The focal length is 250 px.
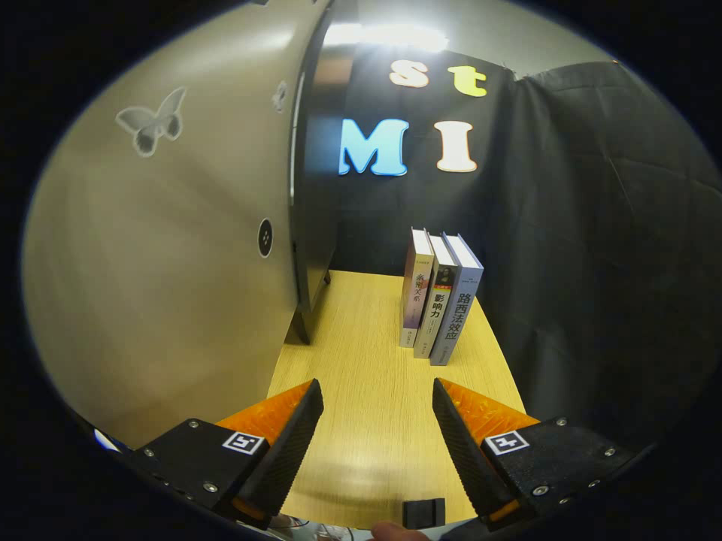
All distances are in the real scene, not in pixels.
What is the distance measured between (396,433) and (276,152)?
47.3 centimetres

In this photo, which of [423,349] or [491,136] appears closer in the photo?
[423,349]

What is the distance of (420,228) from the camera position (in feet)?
2.87

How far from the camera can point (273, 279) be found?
0.953 feet

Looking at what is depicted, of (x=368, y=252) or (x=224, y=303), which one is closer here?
(x=224, y=303)

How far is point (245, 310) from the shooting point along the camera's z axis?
0.719 feet

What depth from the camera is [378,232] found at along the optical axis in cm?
87.8

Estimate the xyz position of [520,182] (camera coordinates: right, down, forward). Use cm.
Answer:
(61.9, -40.5, 73.5)

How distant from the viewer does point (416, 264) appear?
37.9 centimetres

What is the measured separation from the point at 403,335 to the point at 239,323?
0.34 meters

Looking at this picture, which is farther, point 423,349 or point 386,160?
point 386,160

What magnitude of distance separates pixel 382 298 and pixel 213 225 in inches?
20.20

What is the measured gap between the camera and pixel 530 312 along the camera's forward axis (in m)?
0.69

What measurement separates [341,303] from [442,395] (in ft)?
1.63

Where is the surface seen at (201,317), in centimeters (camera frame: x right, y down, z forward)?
(-11.8, 3.8, 14.5)

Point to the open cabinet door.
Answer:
(144,278)

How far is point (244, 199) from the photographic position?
19.5cm

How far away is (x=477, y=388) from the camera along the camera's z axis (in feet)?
1.20
